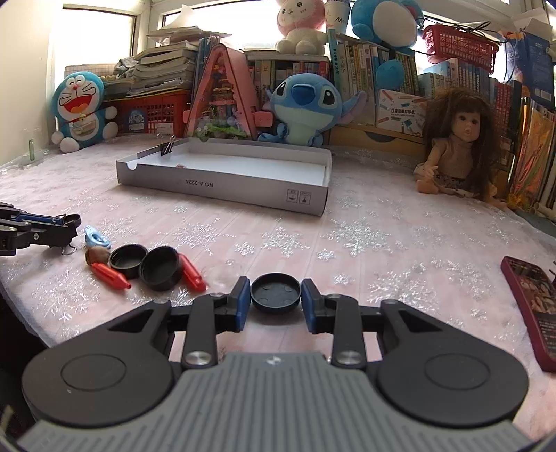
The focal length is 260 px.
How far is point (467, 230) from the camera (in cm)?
28.4
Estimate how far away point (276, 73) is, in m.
0.590
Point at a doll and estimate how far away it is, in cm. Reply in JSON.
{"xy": [455, 143], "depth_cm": 40.8}
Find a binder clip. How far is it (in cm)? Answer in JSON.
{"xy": [167, 148], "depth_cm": 44.1}
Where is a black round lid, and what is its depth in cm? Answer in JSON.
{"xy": [275, 293], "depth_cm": 15.2}
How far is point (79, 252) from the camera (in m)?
0.186
